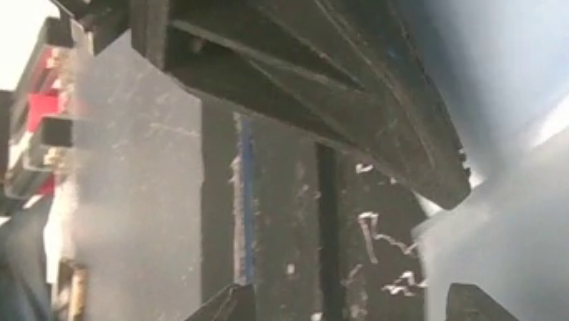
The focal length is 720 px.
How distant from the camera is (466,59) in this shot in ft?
0.546

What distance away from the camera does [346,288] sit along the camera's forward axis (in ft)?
0.858

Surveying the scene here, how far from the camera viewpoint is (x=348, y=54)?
0.154m

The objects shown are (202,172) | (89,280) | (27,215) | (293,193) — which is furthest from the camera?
(27,215)

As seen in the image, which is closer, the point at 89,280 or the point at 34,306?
the point at 89,280

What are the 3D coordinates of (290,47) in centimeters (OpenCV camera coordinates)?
(0.2, -2.5, 16.1)

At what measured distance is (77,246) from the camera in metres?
0.694

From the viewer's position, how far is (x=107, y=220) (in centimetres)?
59.2

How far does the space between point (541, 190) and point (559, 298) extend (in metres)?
0.025

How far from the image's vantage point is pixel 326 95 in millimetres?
171

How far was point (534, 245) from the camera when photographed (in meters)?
0.163

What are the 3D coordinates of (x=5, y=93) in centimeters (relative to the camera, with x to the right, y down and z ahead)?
(-37.6, -8.9, 103.4)

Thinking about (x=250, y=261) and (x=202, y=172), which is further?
(x=202, y=172)

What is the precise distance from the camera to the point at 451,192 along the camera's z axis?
0.554ft

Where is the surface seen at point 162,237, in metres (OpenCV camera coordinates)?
(-0.075, 0.048, 0.458)

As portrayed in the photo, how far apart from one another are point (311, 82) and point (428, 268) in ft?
0.219

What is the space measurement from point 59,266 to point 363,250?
1.760ft

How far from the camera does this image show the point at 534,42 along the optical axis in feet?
0.513

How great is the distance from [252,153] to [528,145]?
196mm

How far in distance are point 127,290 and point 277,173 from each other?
0.245 m

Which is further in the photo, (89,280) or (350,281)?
(89,280)

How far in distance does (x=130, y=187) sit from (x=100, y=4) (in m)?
0.383

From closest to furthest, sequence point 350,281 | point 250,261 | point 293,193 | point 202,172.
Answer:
point 350,281 → point 293,193 → point 250,261 → point 202,172
